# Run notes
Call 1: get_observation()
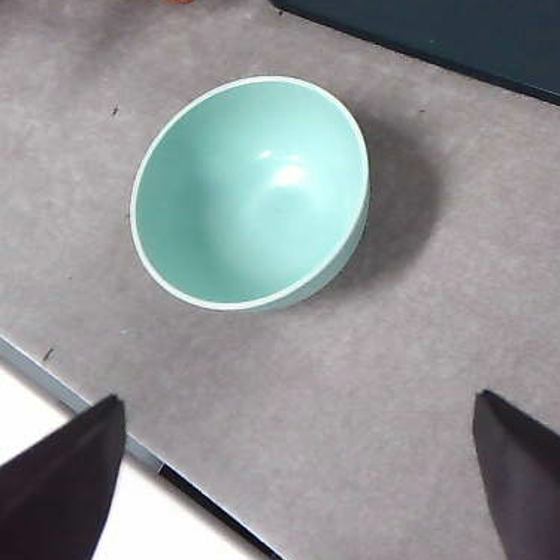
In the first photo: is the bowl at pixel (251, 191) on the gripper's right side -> No
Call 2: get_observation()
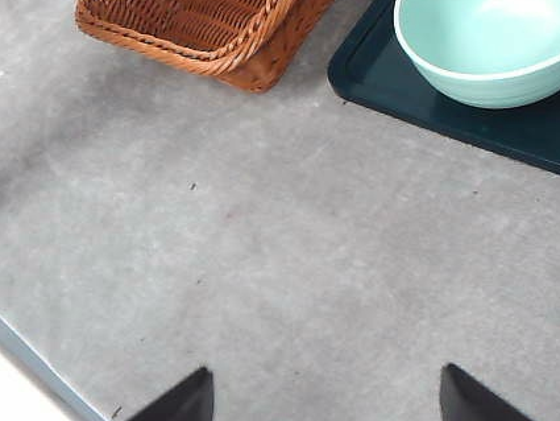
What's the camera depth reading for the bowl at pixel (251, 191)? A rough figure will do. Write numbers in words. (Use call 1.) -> Thirty-seven centimetres
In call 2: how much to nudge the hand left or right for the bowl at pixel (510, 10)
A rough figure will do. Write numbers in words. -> Twelve centimetres to the right
